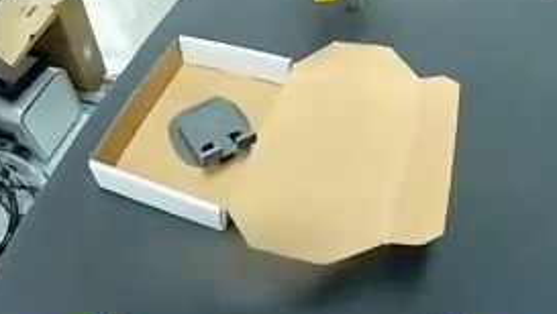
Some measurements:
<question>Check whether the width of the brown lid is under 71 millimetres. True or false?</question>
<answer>False</answer>
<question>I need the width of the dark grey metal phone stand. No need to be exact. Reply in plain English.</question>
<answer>Just about 82 millimetres.</answer>
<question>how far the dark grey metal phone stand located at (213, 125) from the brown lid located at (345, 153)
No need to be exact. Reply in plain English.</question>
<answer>About 143 millimetres apart.</answer>
